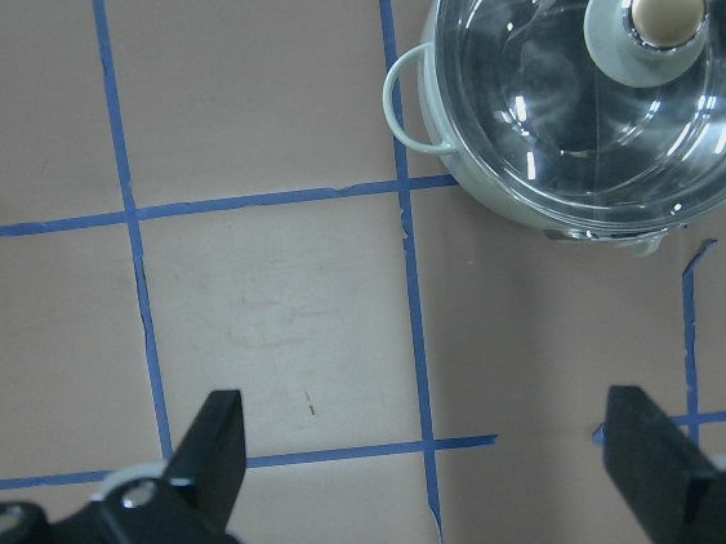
**Is pixel (508, 419) set back farther from the camera than pixel (573, 228)? True or false?**
True

**Please determine whether pixel (192, 8) is closer to the camera than pixel (658, 224). True or false?**
False

**So how far away from us is pixel (609, 454) in this picture? Tell me briefly.**
Estimated at 14.3 cm.

**In terms of distance to the camera, which is greater: pixel (467, 160) or pixel (597, 266)? Tell me briefly.**
Pixel (597, 266).

